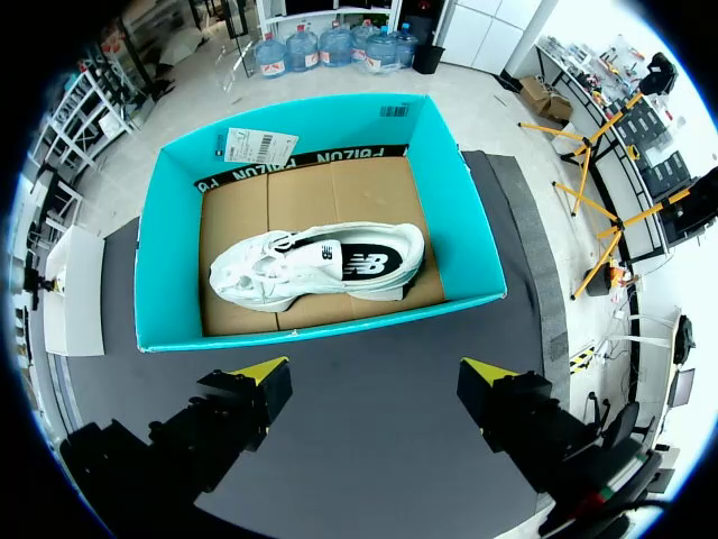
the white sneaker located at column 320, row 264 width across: 7.7 centimeters
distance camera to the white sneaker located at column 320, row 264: 25.4 centimeters
